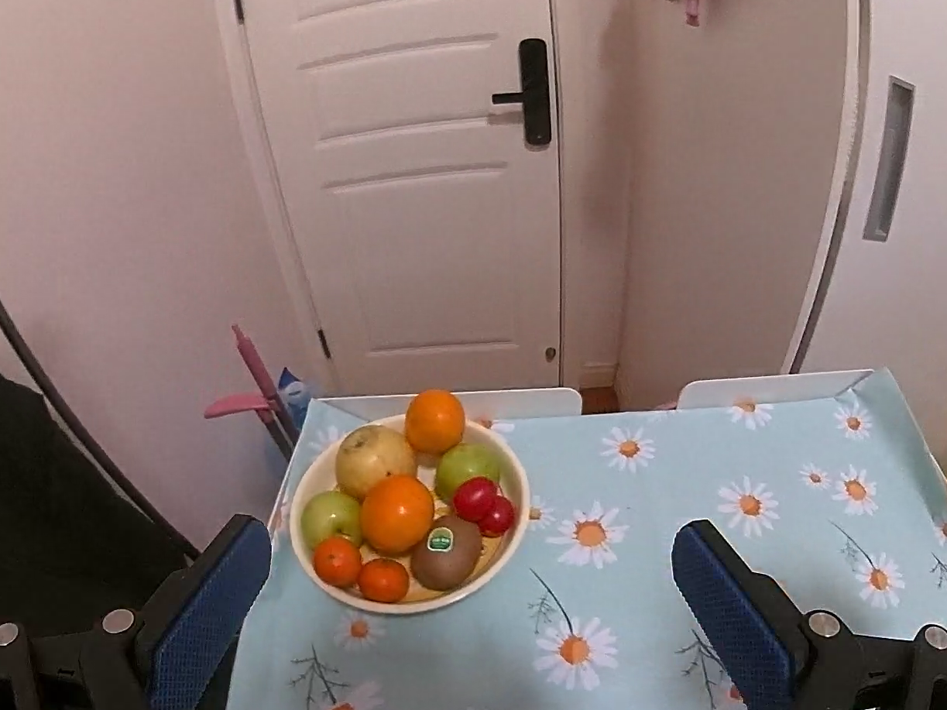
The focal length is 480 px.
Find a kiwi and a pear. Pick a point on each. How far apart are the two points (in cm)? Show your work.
Kiwi: at (447, 561), depth ~ 31.1 cm
Pear: at (374, 457), depth ~ 36.4 cm
Difference in the image plane ~ 8.8 cm
Depth difference = 36.4 - 31.1 = 5.3 cm
Straight-line distance = sqrt(difference in the image plane**2 + depth difference**2) = sqrt(8.8**2 + 5.3**2) = 10.3 cm
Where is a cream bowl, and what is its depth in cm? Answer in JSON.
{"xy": [517, 488], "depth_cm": 36.0}
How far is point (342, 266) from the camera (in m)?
1.300
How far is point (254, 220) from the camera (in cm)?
105.3
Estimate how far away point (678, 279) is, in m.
0.846
